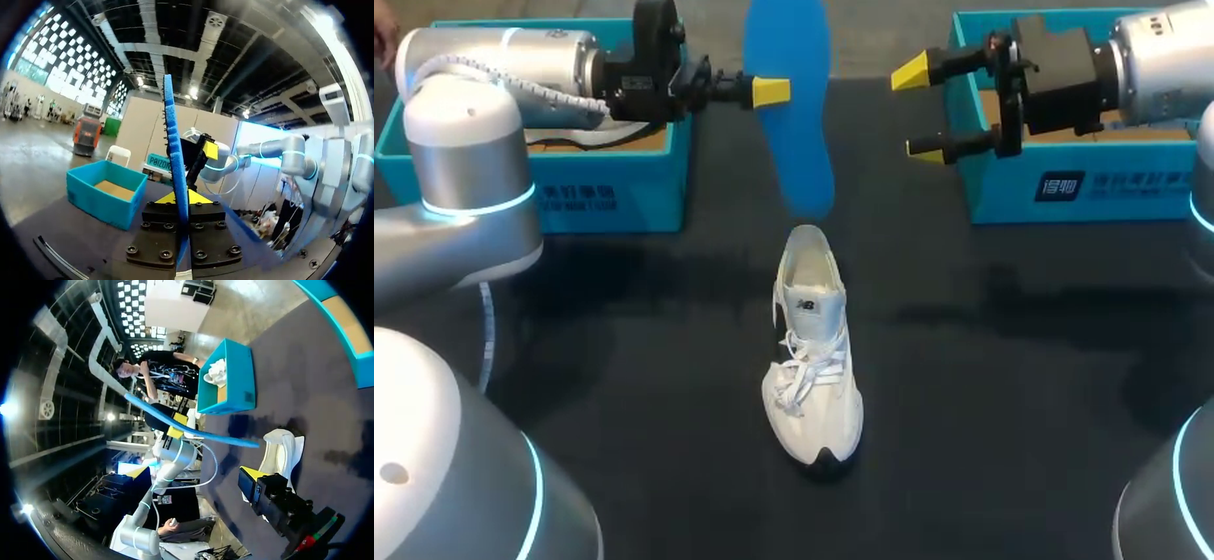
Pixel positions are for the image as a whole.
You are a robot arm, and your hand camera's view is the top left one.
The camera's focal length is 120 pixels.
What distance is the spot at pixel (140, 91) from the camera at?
7.388 metres
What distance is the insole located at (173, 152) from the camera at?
0.076 metres
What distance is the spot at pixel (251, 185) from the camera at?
2.237 metres
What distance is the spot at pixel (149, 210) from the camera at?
0.076 metres
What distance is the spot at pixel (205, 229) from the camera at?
0.063 metres
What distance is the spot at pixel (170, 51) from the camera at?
4.141 metres
